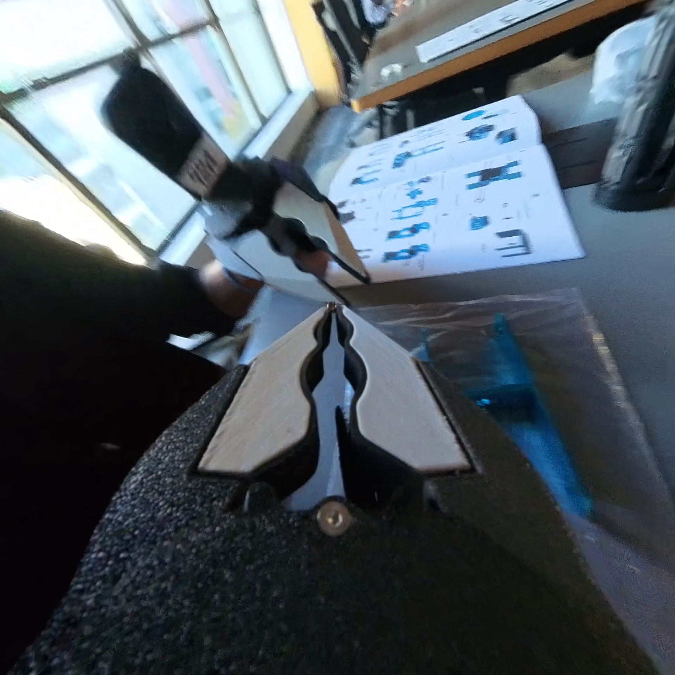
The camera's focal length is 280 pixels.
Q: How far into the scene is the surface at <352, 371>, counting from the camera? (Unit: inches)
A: 4.1 inches
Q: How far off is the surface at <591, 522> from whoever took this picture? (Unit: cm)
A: 14.0 centimeters
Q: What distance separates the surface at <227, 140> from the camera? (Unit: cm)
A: 271.1 centimeters
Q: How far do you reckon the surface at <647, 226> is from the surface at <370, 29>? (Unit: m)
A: 3.921 meters
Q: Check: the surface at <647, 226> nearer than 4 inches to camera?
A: no
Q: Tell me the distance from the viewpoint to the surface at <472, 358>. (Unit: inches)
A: 8.5 inches
